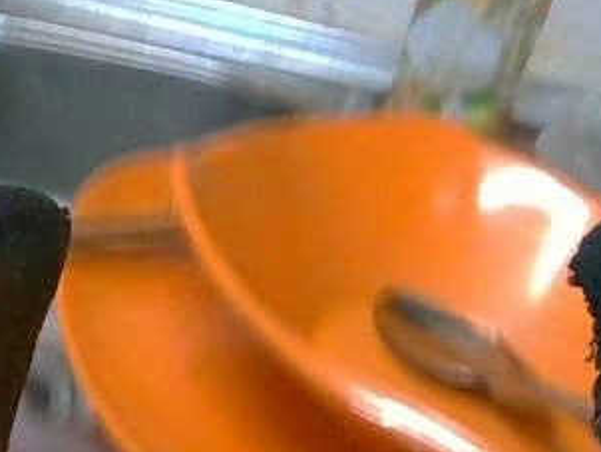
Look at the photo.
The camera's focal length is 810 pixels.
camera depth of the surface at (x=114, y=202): 29 centimetres
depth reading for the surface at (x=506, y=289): 31 centimetres
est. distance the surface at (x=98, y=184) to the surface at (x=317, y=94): 27 centimetres
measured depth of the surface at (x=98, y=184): 30 centimetres
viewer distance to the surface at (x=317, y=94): 54 centimetres
